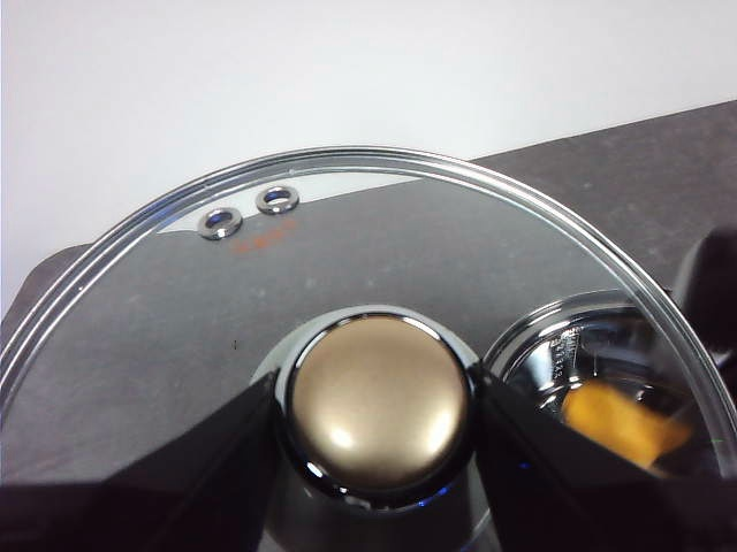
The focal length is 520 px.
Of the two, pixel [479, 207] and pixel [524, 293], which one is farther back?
pixel [479, 207]
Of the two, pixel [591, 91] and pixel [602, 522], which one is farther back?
pixel [591, 91]
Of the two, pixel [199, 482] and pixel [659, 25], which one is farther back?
pixel [659, 25]
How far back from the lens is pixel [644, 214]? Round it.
69cm
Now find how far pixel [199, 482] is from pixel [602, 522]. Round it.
6cm
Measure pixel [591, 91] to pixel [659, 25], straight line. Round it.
12cm
